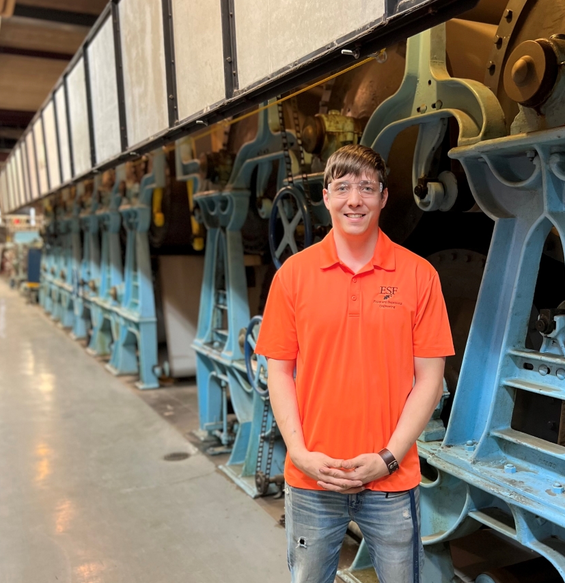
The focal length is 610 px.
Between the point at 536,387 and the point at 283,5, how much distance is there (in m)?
1.59

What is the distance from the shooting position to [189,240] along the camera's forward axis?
672 cm

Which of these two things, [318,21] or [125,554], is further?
[125,554]

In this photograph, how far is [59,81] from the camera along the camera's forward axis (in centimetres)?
685

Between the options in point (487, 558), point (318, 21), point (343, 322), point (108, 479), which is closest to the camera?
point (343, 322)

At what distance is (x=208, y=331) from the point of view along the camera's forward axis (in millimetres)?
4551

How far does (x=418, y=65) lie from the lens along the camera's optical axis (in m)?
2.27

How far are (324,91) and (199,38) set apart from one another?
680 millimetres

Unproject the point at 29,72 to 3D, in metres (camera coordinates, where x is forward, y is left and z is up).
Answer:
(10.43, 4.20, 3.65)

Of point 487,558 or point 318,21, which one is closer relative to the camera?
point 318,21

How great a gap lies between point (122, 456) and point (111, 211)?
358 centimetres

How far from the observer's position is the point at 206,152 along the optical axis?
4427mm

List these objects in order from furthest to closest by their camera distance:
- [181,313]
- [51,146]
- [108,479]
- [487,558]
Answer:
1. [51,146]
2. [181,313]
3. [108,479]
4. [487,558]

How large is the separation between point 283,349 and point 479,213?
1.62 metres

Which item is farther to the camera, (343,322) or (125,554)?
(125,554)

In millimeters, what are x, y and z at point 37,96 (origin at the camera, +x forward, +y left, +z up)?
(12279, 4789, 3826)

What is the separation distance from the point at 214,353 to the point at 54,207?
26.3 ft

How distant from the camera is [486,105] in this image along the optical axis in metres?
1.97

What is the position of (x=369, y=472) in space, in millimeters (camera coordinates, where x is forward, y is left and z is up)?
(1528, -218, -455)

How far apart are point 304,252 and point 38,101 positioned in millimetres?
12796

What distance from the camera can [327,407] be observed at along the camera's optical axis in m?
1.60

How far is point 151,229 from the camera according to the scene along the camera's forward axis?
669 cm

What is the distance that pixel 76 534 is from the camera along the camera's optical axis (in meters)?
3.24
